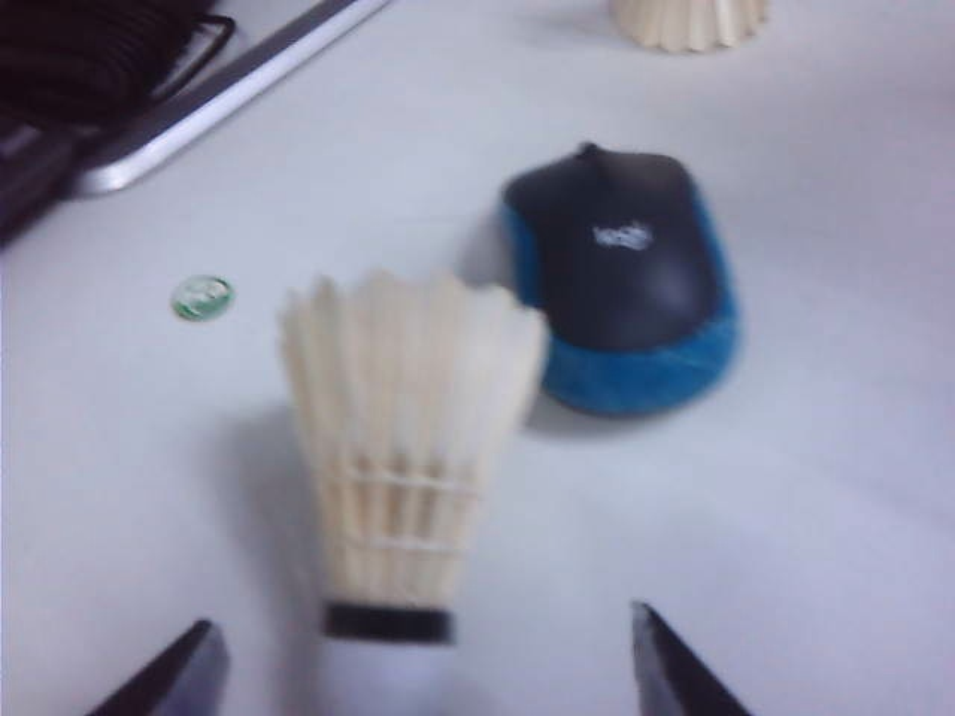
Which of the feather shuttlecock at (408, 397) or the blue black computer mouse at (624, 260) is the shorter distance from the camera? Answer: feather shuttlecock
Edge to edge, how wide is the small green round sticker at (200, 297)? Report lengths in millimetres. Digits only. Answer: 20
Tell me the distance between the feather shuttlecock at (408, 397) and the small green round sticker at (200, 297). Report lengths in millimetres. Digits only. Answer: 123
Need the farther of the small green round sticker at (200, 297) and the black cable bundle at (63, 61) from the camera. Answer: black cable bundle
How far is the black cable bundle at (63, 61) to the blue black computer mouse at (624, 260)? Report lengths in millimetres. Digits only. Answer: 246
